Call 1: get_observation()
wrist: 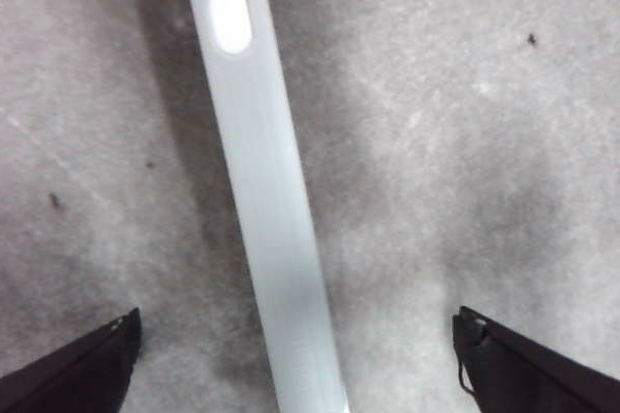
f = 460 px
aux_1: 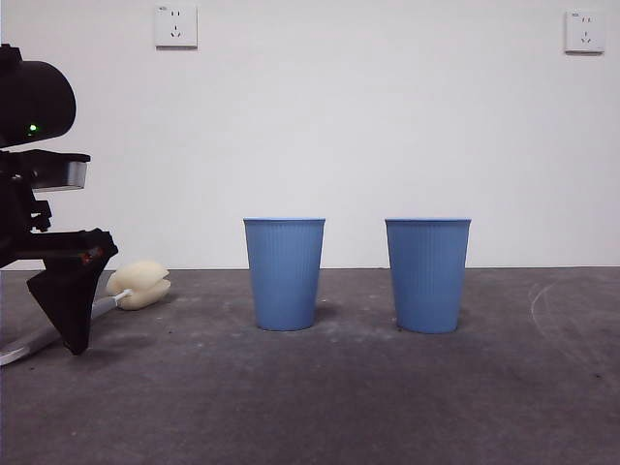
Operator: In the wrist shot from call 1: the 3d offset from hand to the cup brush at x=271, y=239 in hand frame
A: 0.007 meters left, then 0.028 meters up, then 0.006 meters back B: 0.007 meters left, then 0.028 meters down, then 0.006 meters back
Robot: A: 0.007 meters left, then 0.028 meters up, then 0.006 meters back
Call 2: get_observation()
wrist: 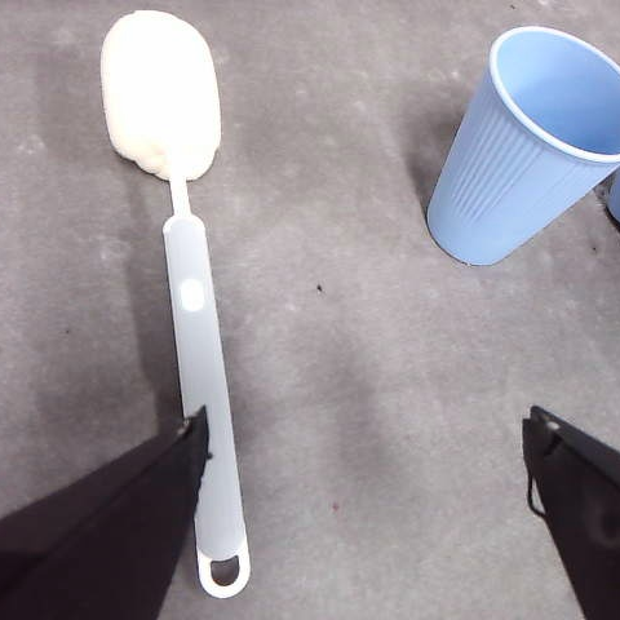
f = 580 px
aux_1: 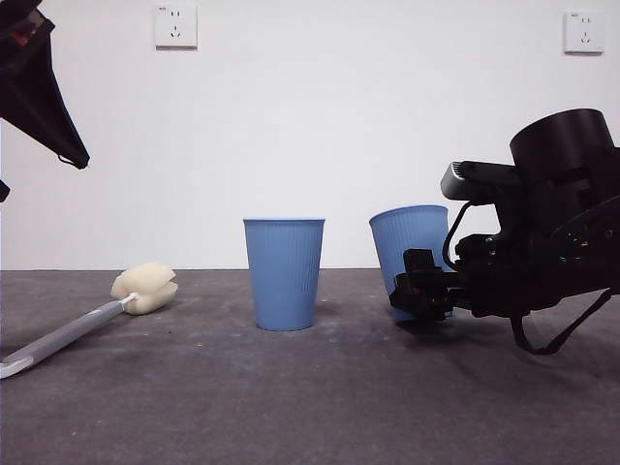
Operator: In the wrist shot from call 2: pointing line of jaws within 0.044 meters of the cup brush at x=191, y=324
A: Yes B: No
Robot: B: No
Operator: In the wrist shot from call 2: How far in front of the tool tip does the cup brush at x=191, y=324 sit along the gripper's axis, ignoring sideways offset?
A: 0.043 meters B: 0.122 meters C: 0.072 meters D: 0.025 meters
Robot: B: 0.122 meters
